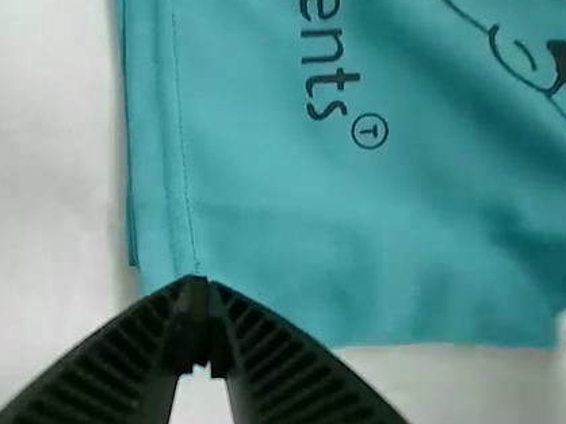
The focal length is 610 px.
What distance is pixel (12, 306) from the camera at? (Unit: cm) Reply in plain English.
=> Along the camera's viewing axis, pixel (12, 306) is 19.9 cm out.
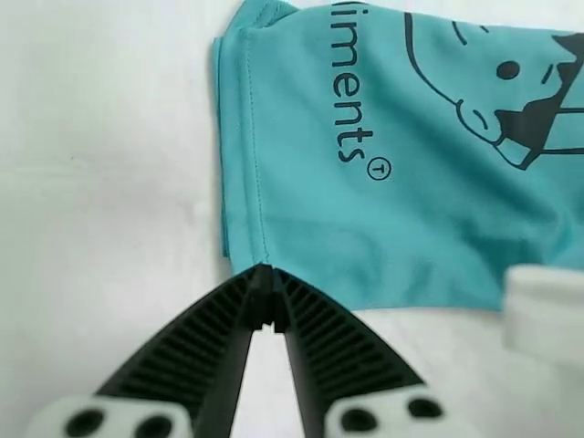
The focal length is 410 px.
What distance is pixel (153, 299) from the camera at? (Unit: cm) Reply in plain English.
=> Along the camera's viewing axis, pixel (153, 299) is 21.3 cm out.
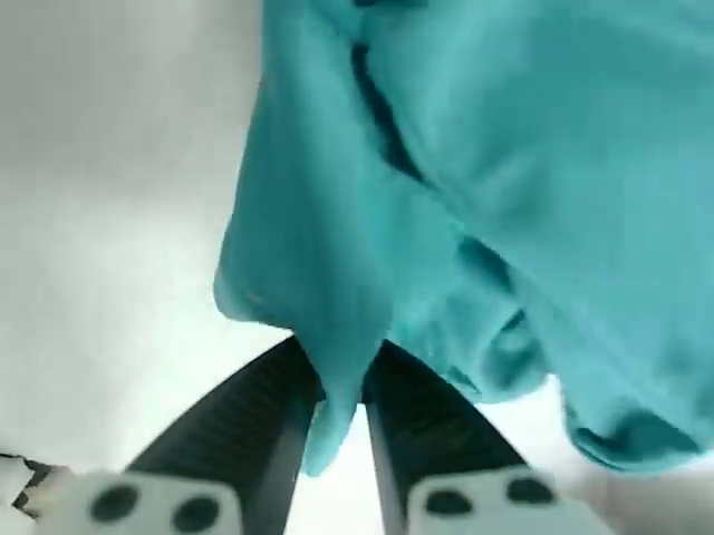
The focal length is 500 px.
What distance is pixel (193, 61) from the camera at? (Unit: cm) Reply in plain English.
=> Along the camera's viewing axis, pixel (193, 61) is 13.3 cm out.
